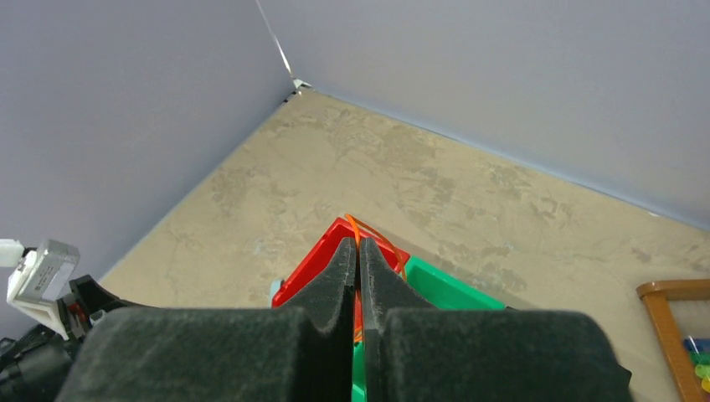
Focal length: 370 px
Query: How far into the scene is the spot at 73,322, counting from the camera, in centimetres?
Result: 29.4 centimetres
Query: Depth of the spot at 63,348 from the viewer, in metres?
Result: 0.290 metres
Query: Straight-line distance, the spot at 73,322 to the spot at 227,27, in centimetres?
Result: 59.6 centimetres
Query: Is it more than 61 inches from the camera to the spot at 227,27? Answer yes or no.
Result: no
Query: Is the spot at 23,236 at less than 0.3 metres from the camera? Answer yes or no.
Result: no
